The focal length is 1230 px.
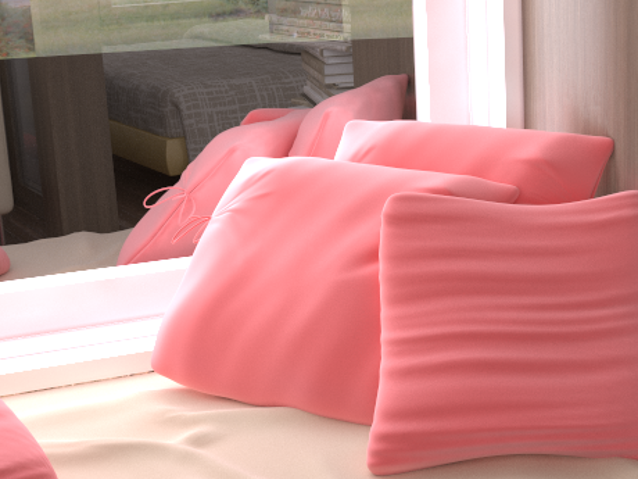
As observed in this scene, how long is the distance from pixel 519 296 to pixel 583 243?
0.11 meters

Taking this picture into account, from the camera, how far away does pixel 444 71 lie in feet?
6.15

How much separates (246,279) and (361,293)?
17 centimetres

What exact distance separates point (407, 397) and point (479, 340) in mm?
105

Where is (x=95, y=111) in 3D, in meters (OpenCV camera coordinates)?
(-0.31, -0.18, 1.77)

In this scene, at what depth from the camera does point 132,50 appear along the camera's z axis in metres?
1.76

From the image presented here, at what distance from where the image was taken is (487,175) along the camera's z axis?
1603 mm

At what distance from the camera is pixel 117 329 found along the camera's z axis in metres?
1.79

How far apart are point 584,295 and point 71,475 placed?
2.03 ft

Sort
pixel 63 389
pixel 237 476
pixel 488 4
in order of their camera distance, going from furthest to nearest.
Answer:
pixel 488 4, pixel 63 389, pixel 237 476

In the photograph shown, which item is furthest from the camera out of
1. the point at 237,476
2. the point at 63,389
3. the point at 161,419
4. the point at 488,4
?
the point at 488,4

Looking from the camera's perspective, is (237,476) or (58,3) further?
(58,3)

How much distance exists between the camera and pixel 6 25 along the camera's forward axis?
5.60 feet

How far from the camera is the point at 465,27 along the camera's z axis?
1.87 m

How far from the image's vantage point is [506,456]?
1.37m

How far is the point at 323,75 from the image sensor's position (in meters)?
1.84

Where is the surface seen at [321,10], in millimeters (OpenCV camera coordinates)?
(3, -339, 1821)

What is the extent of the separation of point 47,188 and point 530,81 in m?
0.71

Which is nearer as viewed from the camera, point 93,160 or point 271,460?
point 271,460

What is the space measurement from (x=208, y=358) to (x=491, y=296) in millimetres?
388

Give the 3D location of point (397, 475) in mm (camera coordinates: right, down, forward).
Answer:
(87, 259, 1361)

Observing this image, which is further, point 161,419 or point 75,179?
point 75,179

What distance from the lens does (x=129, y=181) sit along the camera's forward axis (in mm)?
1801
